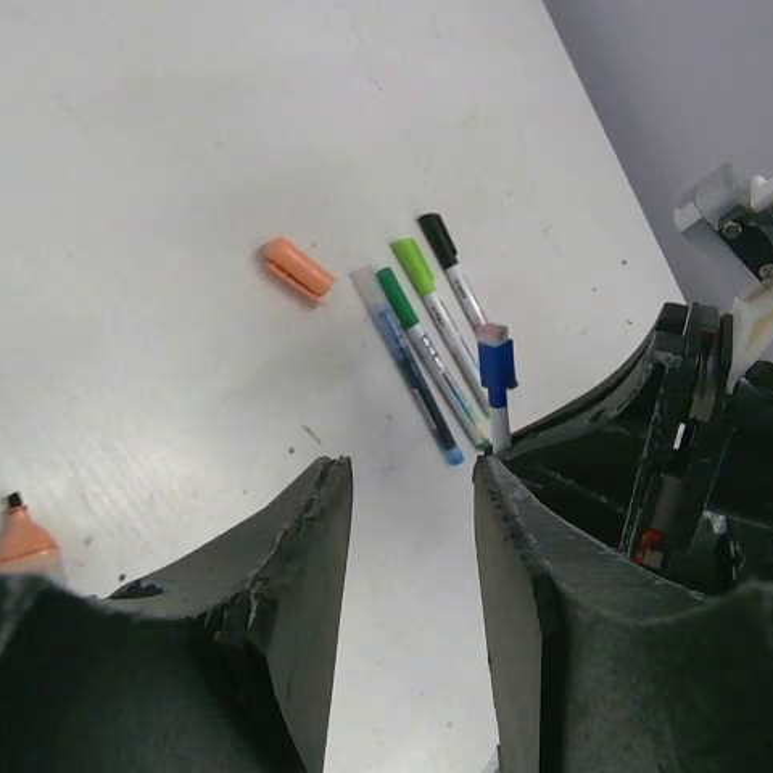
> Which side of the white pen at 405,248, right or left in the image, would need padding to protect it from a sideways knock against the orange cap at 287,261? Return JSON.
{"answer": "left"}
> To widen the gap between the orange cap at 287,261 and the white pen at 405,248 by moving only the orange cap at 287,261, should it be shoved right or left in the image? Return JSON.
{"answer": "left"}
